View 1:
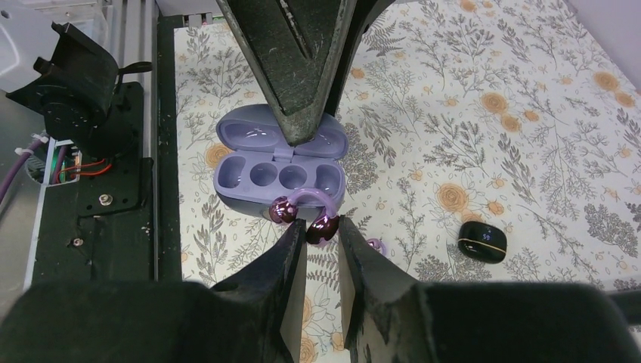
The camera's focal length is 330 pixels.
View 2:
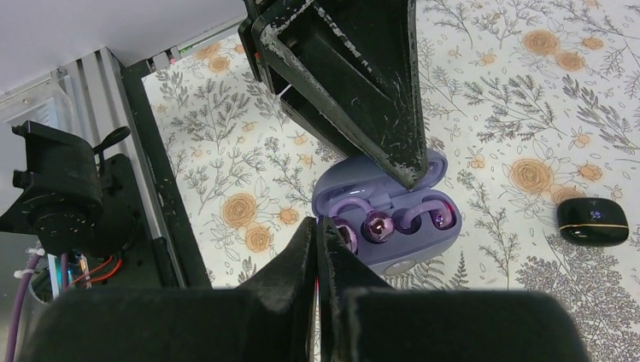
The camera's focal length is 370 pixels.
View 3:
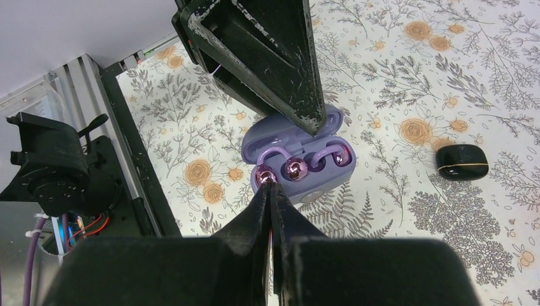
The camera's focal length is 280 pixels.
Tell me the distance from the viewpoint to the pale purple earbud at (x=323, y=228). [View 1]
5.4 inches

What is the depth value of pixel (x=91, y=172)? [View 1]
15.5 inches

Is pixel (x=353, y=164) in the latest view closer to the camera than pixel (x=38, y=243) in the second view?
yes

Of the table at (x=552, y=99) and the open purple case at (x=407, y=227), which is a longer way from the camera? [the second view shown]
the table

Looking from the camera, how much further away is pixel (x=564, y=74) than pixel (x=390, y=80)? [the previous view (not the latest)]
10.4 inches

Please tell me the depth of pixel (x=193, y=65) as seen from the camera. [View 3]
18.7 inches

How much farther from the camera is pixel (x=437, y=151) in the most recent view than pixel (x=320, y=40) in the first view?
8.0 inches

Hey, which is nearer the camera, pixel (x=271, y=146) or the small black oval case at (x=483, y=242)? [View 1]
pixel (x=271, y=146)

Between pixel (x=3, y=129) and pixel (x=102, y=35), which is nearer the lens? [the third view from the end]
pixel (x=3, y=129)

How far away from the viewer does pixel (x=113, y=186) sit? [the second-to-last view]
16.9 inches

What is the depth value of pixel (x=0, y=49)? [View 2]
19.6 inches

